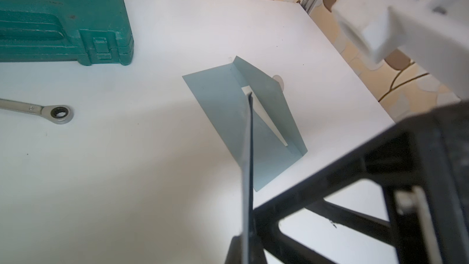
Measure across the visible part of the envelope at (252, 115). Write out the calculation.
True span ≈ 21.8 cm
Edge pixels: (220, 66), (287, 168)
Span in pixels = √((287 − 220)² + (168 − 66)²) = 122 px
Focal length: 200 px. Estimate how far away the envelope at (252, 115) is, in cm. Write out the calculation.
Distance = focal length × true span / span in pixels = 200 × 21.8 / 122 = 35.7 cm
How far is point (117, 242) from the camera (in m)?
0.20
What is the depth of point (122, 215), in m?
0.21
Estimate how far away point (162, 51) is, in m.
0.35
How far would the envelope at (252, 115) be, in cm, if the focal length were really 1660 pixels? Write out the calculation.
Distance = focal length × true span / span in pixels = 1660 × 21.8 / 122 = 296.6 cm
